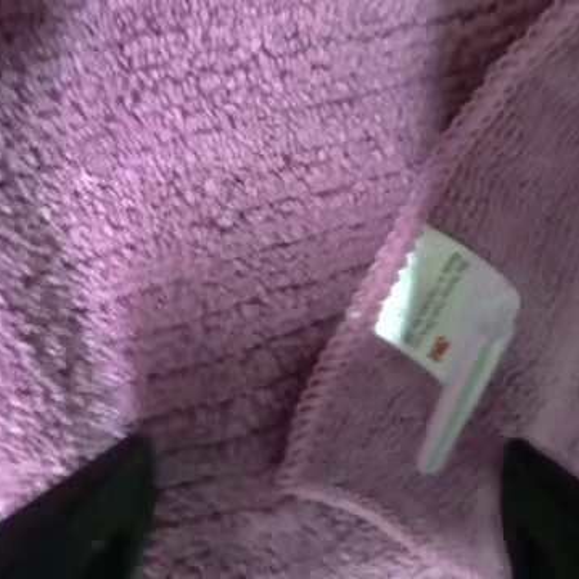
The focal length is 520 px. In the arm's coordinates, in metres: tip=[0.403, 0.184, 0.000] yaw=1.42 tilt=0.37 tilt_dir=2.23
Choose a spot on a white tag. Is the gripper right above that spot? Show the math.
White tag: pixel (449, 307)
Spot straight below the gripper: (307, 458)
Error right in the image: about 0.027 m
Error up in the image: about 0.029 m
Image right, in the arm's axes = (cos(yaw), sin(yaw)) = (cos(1.42), sin(1.42)) = (0.150, 0.989)
Image up, in the arm's axes = (-sin(yaw), cos(yaw)) = (-0.989, 0.150)
Move = error right * image right + error up * image up = 0.027 * (0.150, 0.989) + 0.029 * (-0.989, 0.150) = (-0.025, 0.031) m
Target = tip + move = (0.403, 0.184) + (-0.025, 0.031) = (0.378, 0.215) m
Distance to move = sqrt((-0.025)^2 + 0.031^2) = 0.040 m
Lined up (within 0.02 m)? 0.040 >= 0.02, so no
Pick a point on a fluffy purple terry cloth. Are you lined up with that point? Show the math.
Fluffy purple terry cloth: pixel (139, 182)
Spot straight below the gripper: (307, 458)
Error right in the image: about -0.029 m
Error up in the image: about 0.052 m
Image right, in the arm's axes = (cos(yaw), sin(yaw)) = (cos(1.42), sin(1.42)) = (0.150, 0.989)
Image up, in the arm's axes = (-sin(yaw), cos(yaw)) = (-0.989, 0.150)
Move = error right * image right + error up * image up = -0.029 * (0.150, 0.989) + 0.052 * (-0.989, 0.150) = (-0.056, -0.021) m
Target = tip + move = (0.403, 0.184) + (-0.056, -0.021) = (0.347, 0.163) m
Distance to move = sqrt((-0.056)^2 + (-0.021)^2) = 0.060 m
Lined up (within 0.02 m)? 0.060 >= 0.02, so no
